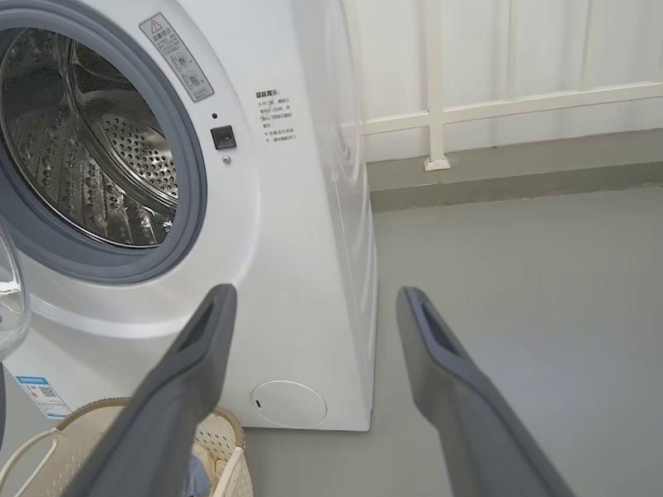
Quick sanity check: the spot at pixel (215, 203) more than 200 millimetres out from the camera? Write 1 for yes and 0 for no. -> 1
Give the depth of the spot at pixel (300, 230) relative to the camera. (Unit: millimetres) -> 402 millimetres.
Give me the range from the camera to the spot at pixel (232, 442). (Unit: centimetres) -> 49.2 centimetres.
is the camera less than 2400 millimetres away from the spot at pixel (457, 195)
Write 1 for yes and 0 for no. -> 1
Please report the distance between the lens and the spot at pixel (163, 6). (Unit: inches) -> 12.5 inches.
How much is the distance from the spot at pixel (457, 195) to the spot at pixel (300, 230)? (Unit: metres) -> 0.821 metres.
